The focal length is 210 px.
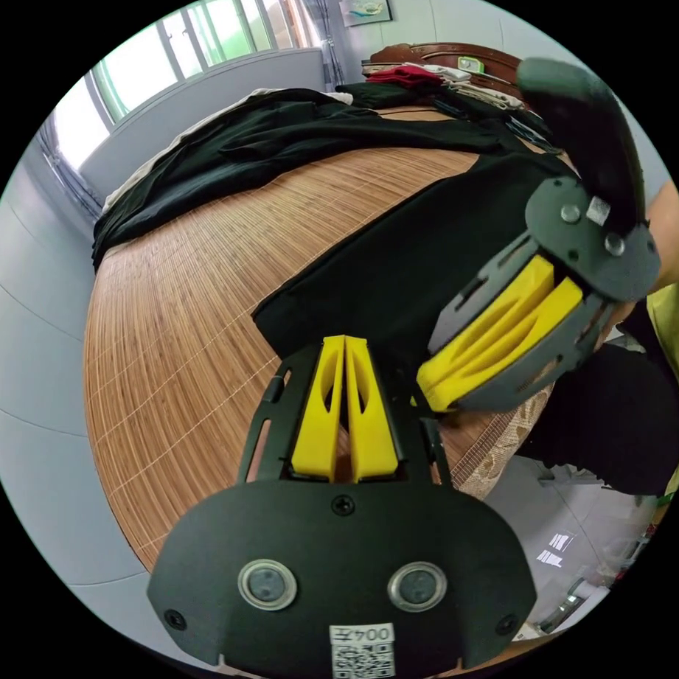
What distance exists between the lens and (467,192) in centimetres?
31.0

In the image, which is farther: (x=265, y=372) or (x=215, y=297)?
(x=215, y=297)

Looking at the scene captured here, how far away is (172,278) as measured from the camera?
1.219ft

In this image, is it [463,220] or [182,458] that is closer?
[182,458]

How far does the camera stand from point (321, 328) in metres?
0.247

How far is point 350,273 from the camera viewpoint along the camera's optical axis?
0.883 feet

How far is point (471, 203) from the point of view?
0.304m

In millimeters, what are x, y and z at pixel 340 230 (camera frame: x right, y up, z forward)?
(2, 196, 344)

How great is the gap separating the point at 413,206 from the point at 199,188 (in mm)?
631

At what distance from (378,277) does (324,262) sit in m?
0.078

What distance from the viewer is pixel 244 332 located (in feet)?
0.929

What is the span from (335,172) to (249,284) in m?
0.399

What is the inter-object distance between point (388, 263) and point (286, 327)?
161mm

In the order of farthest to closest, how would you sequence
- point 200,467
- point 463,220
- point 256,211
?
point 256,211 > point 463,220 > point 200,467

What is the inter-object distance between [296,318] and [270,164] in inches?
20.35

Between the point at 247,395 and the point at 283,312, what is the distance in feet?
0.382

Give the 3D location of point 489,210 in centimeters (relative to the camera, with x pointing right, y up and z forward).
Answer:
(29.7, 25.7, 29.9)

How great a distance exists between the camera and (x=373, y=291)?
25.7 centimetres

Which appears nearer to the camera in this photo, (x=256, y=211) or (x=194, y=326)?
(x=194, y=326)

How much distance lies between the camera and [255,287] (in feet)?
1.039

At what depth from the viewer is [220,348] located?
0.915 ft

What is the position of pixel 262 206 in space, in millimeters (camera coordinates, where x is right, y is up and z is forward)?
(-189, 324, 426)

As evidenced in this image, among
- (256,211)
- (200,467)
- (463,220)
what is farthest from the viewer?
(256,211)
